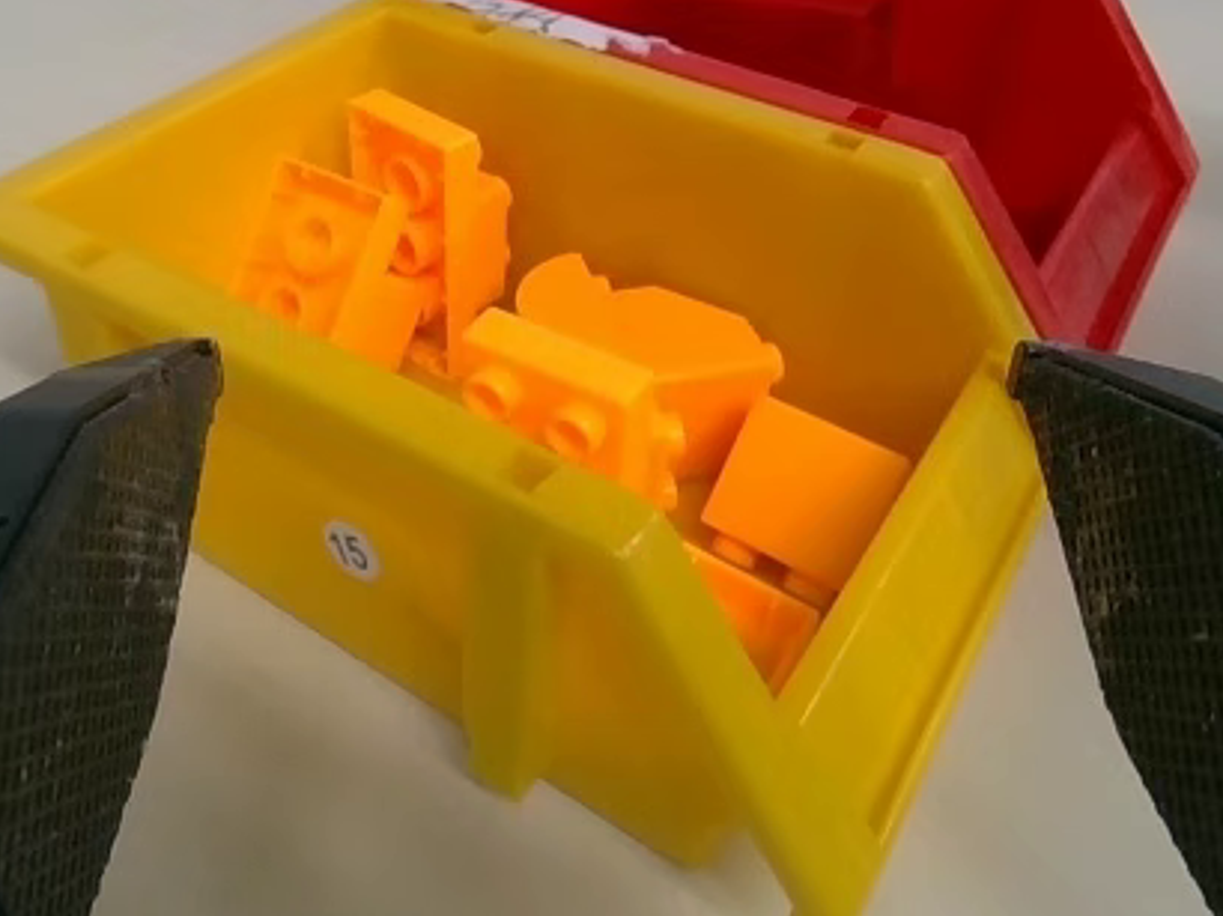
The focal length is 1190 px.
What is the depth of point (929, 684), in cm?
17.3
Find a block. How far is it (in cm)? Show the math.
Location: (803, 493)
Edge pixels: (772, 558), (837, 428)
Apparent size = √((837 − 772)² + (558 − 428)²) = 145 px
True size ≈ 2.7 cm
Distance from the camera = focal length × true size ÷ apparent size = 1190 × 2.7 ÷ 145 = 22.2 cm
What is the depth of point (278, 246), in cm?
24.9
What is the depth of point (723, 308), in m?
0.250
